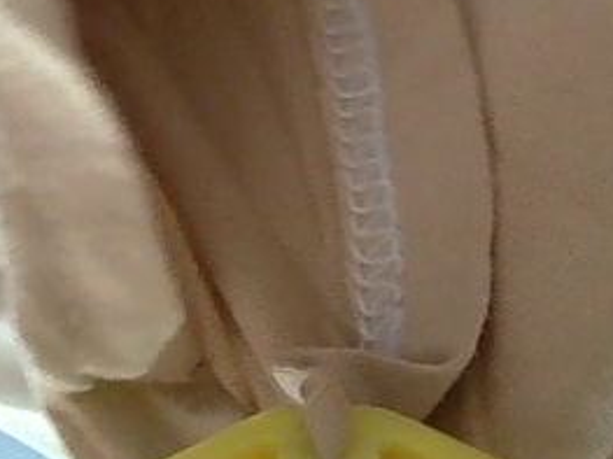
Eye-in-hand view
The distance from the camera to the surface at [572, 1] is 0.122m.
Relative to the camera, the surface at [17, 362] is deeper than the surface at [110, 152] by 0.094m.
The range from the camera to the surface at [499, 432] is 0.134m.
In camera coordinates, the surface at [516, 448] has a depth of 0.134m.
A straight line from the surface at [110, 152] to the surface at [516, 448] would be 0.070m long.
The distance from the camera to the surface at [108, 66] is 0.146m.
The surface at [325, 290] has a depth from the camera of 0.138m.
